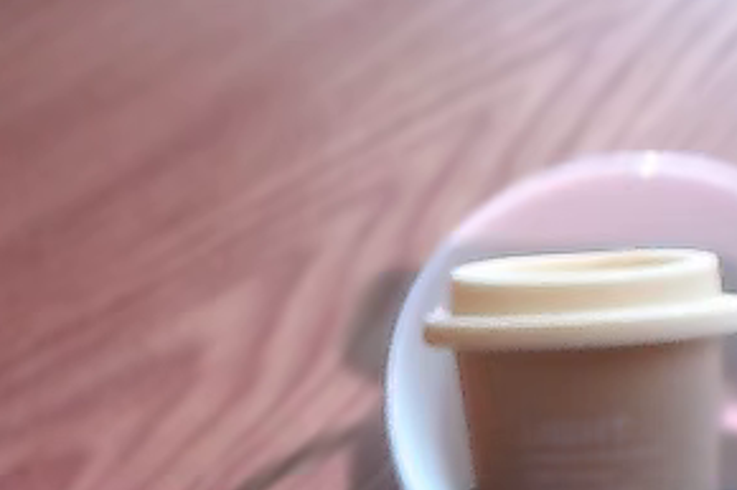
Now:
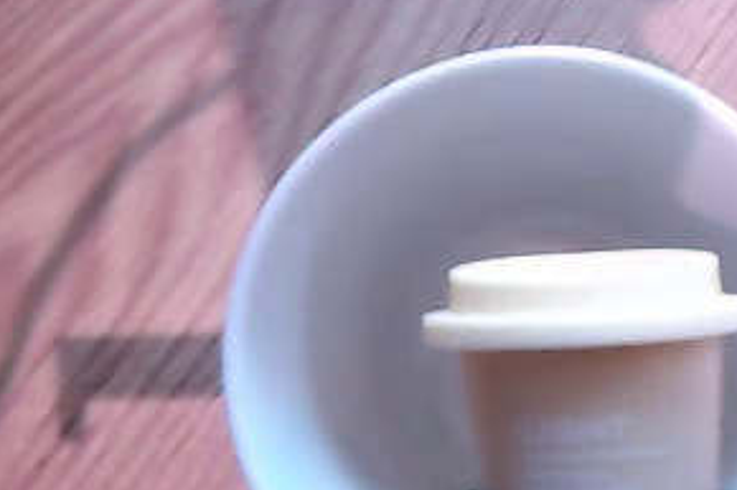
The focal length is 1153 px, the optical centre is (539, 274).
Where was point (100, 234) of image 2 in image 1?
[265, 343]
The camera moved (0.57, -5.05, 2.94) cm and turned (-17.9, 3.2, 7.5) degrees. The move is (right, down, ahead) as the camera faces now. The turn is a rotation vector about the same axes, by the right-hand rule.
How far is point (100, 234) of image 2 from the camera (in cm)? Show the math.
Same point in image 1: (265, 343)
Lens distortion: small
With the camera's turn undone = (265, 343) rotated by (17.9, -3.2, -7.5) degrees = (175, 17)
Parallax in y = 17 - 234 = -217 px
Pixels from centre = 17 - 274 = -257 px
Depth = (focal length * move down - pixels from centre * move ahead) / parallax = (1153 * (-5.05) - (-257) * 2.94) / (-217) = (-5822.65 - (-755.58)) / (-217) = -5067.07 / (-217) = 23.4 cm
